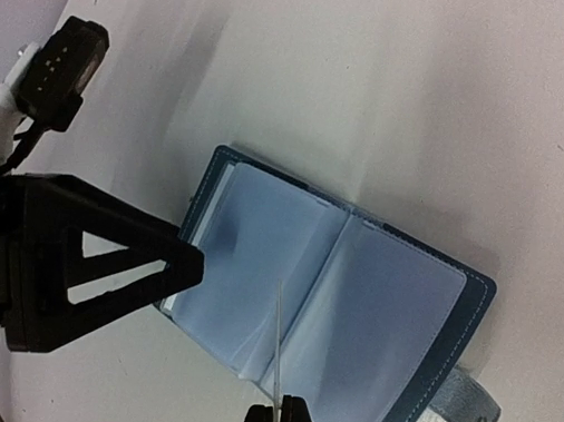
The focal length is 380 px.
Question: Relative to the camera, is the point at (227, 163) farther off than the point at (152, 151)?
Answer: no

Question: If I drew a straight line from the point at (152, 151) to the point at (489, 52), how long would it be? Roughly is fine.
Answer: It's about 220 mm.

Question: How far does the camera sit from the point at (489, 52)? Roughly is fine.
Answer: Roughly 160 mm.

Question: Estimate the camera's range to the point at (74, 275). Roughly is fine.
Answer: About 196 mm.

Question: Camera distance of the point at (402, 118)? Roughly is fine.
Answer: 178 mm, roughly.

Question: From the camera, how far is the point at (516, 25)? Roughly is fine.
Answer: Maybe 155 mm.

Question: What is the distance between the camera and the point at (462, 155)? Roughly is fine.
Answer: Approximately 162 mm.

